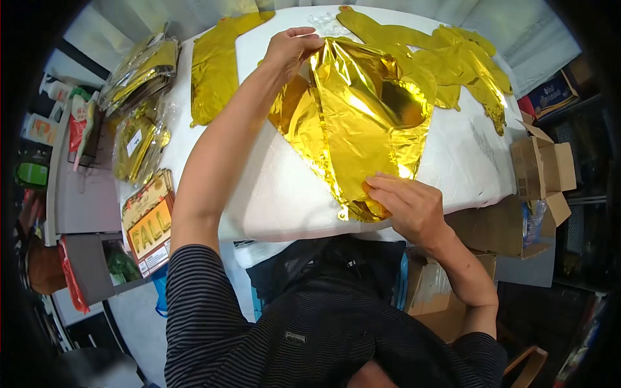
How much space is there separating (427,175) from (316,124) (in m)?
0.23

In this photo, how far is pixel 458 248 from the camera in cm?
26.5

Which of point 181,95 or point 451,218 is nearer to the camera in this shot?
point 181,95

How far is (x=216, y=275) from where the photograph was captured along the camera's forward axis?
0.19 m

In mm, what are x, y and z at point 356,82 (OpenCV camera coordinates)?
(71, -222, 304)

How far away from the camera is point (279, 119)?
335 mm

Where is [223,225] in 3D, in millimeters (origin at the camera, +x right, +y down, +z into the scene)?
(-170, 35, 333)

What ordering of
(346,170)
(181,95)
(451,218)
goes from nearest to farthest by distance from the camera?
(346,170), (181,95), (451,218)

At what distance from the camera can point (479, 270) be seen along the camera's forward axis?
0.864 feet

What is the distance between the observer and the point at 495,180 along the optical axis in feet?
1.09

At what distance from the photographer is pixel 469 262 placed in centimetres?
26.4

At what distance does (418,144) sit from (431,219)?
175 millimetres

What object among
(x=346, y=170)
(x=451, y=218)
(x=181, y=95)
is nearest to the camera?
(x=346, y=170)

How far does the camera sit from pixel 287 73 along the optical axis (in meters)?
0.26

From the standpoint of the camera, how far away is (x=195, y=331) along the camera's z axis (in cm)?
13.2

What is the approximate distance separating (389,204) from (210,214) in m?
0.23

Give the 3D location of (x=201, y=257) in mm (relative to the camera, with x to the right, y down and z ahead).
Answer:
(-129, 57, 190)

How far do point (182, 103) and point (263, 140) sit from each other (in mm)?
244

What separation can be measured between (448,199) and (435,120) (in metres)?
0.16

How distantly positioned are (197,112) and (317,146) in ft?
0.89

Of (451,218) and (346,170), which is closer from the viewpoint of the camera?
(346,170)

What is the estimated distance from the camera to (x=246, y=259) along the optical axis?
0.52 meters
